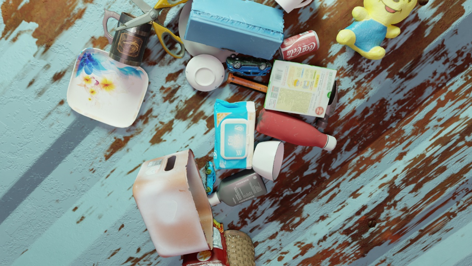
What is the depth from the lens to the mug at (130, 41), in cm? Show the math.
Edge pixels: (102, 21), (150, 34)
Physical size across the line of sight ≈ 11.9 cm
Apparent size = sqrt((150 - 102)^2 + (34 - 21)^2) = 50 px
Focal length ≈ 340 px
Depth = focal length * physical size / apparent size = 340 * 11.9 / 50 = 80.9 cm
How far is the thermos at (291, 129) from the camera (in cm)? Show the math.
Edge pixels: (258, 118), (336, 145)
Physical size across the line of sight ≈ 23.3 cm
Apparent size = sqrt((336 - 258)^2 + (145 - 118)^2) = 83 px
Depth = focal length * physical size / apparent size = 340 * 23.3 / 83 = 95.4 cm
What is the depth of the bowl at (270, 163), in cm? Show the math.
Edge pixels: (271, 140), (271, 180)
Physical size across the line of sight ≈ 11.3 cm
Apparent size = 180 - 140 = 40 px
Depth = focal length * physical size / apparent size = 340 * 11.3 / 40 = 96.1 cm
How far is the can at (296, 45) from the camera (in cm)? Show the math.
Edge pixels: (279, 52), (318, 38)
Physical size across the line of sight ≈ 10.8 cm
Apparent size = sqrt((318 - 279)^2 + (52 - 38)^2) = 41 px
Depth = focal length * physical size / apparent size = 340 * 10.8 / 41 = 89.6 cm
